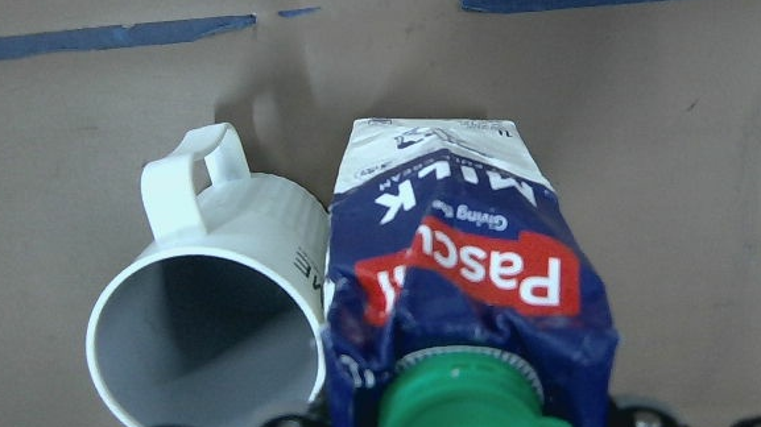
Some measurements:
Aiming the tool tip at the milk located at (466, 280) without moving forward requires 0 cm to the right and 3 cm up.
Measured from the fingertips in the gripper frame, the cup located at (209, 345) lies 10 cm to the left, 4 cm down and 10 cm forward.
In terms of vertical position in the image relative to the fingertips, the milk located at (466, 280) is further up.
